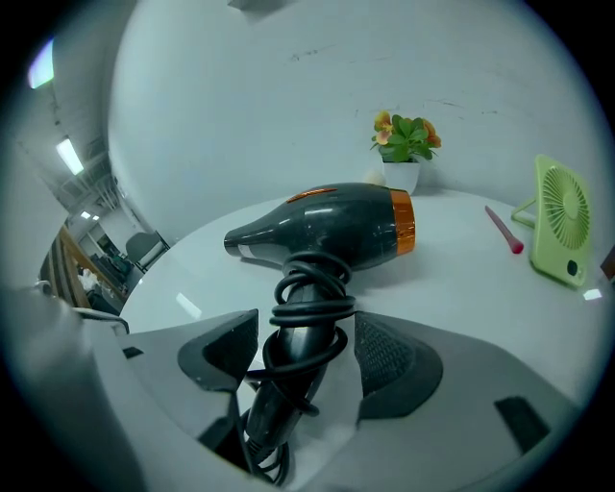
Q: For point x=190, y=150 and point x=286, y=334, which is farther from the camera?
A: Point x=190, y=150
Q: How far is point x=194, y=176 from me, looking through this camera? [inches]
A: 20.0 inches
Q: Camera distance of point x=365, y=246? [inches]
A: 4.0 inches
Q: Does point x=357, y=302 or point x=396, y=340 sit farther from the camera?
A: Point x=357, y=302
